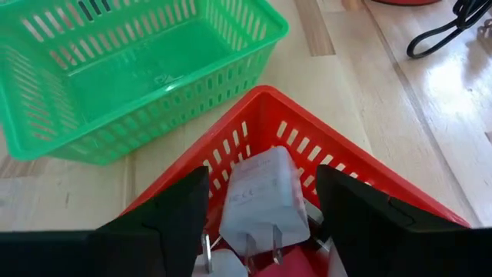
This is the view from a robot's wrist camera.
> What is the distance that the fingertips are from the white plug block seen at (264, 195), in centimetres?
Around 1.2 centimetres
